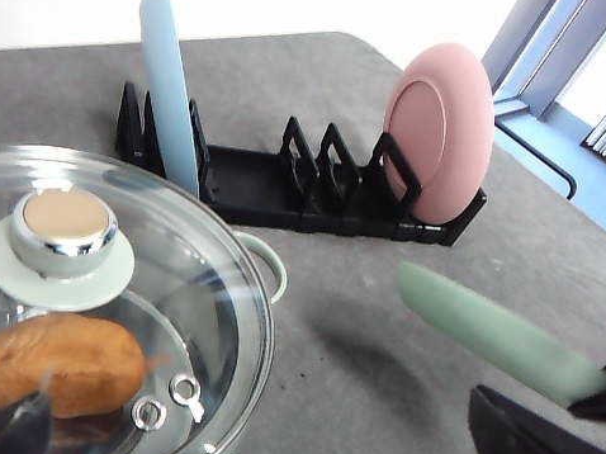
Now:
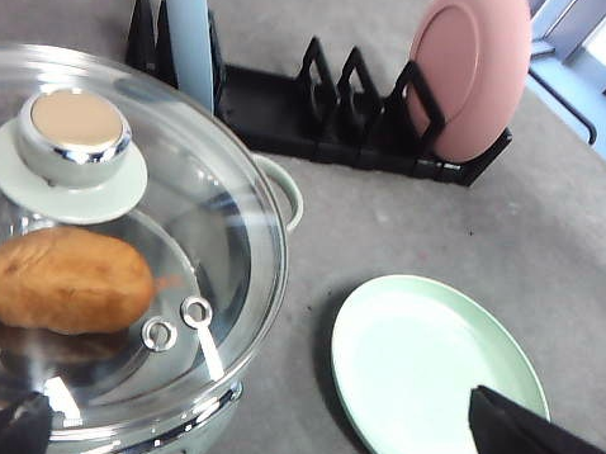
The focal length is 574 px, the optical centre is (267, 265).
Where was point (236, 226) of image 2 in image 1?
[223, 301]
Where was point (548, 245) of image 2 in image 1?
[534, 298]
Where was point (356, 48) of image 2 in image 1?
[332, 124]
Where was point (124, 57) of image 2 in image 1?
[114, 145]
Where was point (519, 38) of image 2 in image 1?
[481, 108]
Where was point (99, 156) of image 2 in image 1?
[88, 248]
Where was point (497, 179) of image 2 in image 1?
[478, 237]
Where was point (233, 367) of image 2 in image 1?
[224, 440]
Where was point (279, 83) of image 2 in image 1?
[261, 160]
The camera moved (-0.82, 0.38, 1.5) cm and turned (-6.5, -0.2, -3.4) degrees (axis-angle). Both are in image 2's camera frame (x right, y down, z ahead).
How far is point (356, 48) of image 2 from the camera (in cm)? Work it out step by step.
Match in image 1: (332, 124)
Lens distortion: small
Without the rotation = (332, 124) rotated by (6.5, 0.2, 3.4) degrees = (347, 57)
Disparity in x = 347 - 356 = -9 px, too small to triangulate
Depth ≈ 63.1 cm
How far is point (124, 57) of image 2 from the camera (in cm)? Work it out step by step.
Match in image 1: (114, 145)
Lens distortion: small
Without the rotation = (114, 145) rotated by (6.5, 0.2, 3.4) degrees = (121, 66)
Disparity in y = 66 - 57 = 9 px, too small to triangulate
Depth ≈ 61.0 cm
